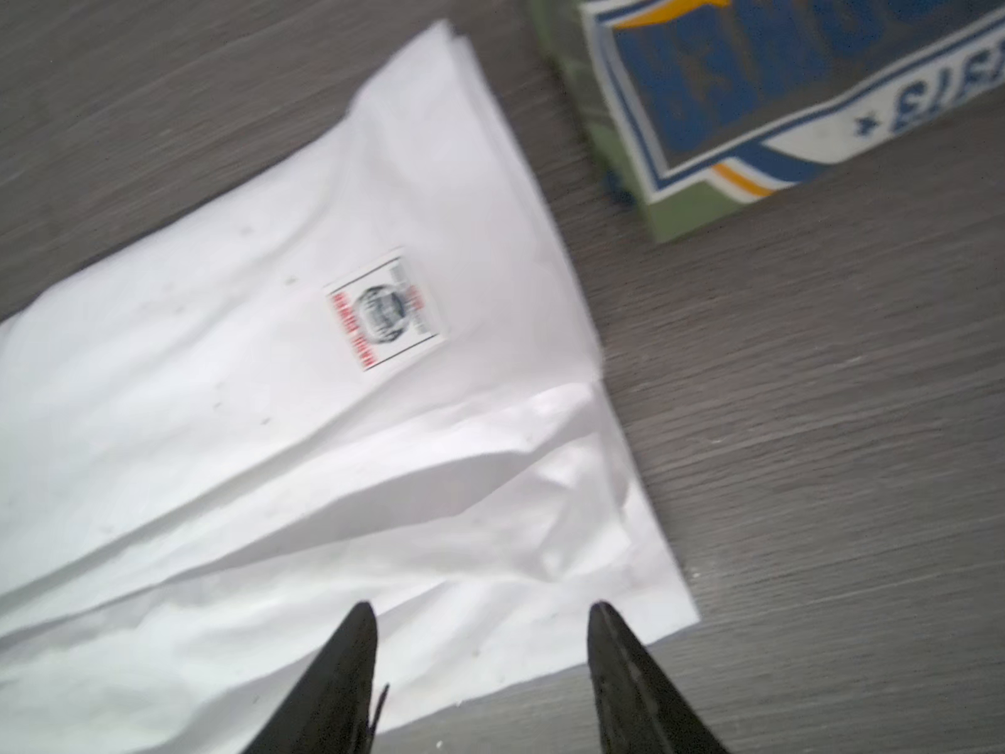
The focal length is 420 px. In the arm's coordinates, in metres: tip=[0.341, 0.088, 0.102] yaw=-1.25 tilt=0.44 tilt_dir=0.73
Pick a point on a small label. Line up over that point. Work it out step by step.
Small label: pixel (384, 310)
Going straight down, the gripper lands at: (537, 493)
Offset right in the image ≈ -0.066 m
Offset up in the image ≈ 0.072 m
Image right, in the arm's axes = (cos(yaw), sin(yaw)) = (cos(-1.25), sin(-1.25)) = (0.315, -0.949)
Image up, in the arm's axes = (-sin(yaw), cos(yaw)) = (0.949, 0.315)
Move = offset right × image right + offset up × image up = -0.066 × (0.315, -0.949) + 0.072 × (0.949, 0.315) = (0.048, 0.085) m
Target = tip + move = (0.341, 0.088) + (0.048, 0.085) = (0.389, 0.173) m
Length of the move = √(0.048² + 0.085²) = 0.098 m
Already lined up (within 0.02 m)? 0.098 ≥ 0.02, so no
